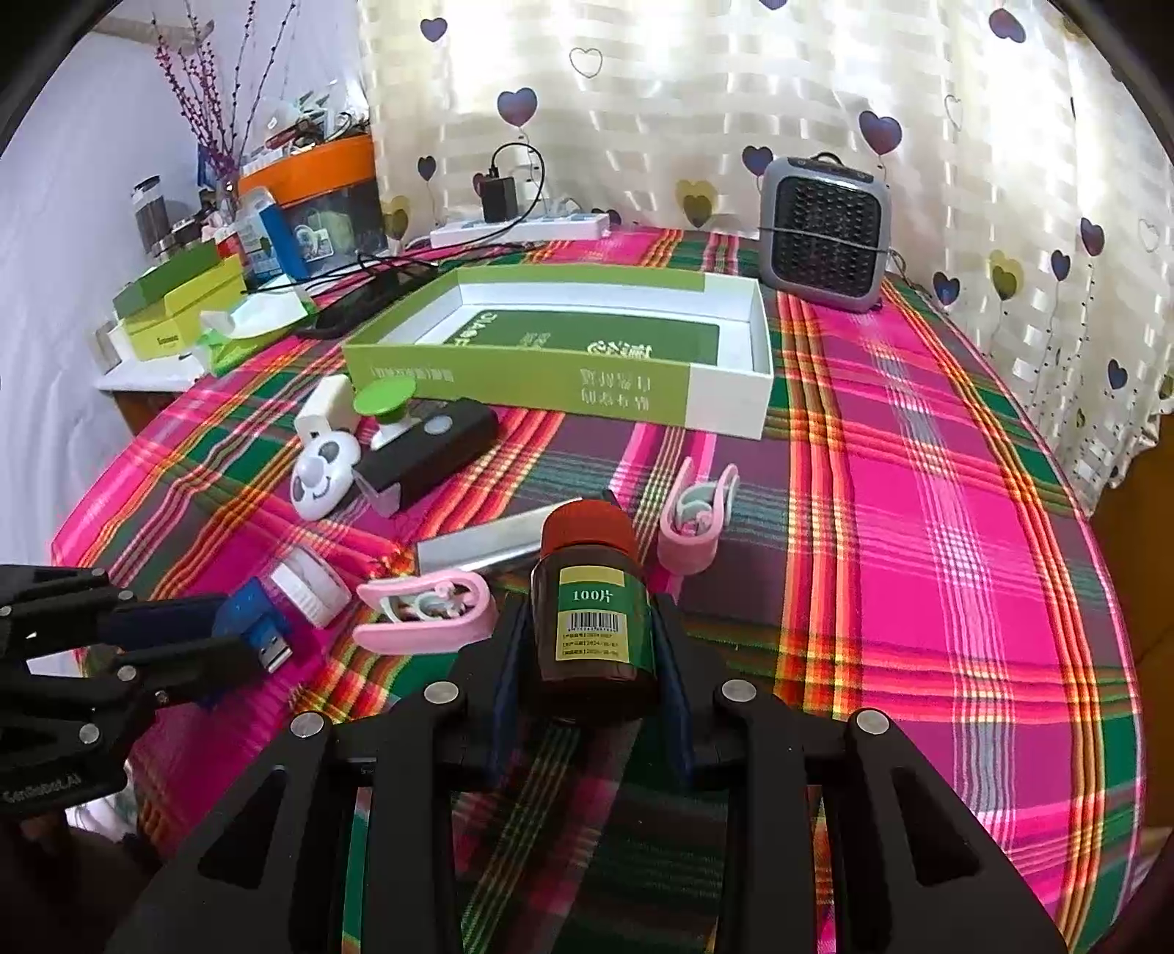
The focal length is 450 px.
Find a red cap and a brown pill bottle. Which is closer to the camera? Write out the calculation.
Red cap: pixel (585, 521), depth ≈ 11.9 cm
Brown pill bottle: pixel (588, 597), depth ≈ 9.8 cm
Depths: 9.8 < 11.9
Closer: brown pill bottle
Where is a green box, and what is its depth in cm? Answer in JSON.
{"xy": [605, 379], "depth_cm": 20.4}
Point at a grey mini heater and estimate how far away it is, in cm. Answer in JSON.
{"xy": [825, 223], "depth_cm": 28.7}
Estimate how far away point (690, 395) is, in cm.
19.6
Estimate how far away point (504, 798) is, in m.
0.101
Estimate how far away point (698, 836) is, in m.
0.090
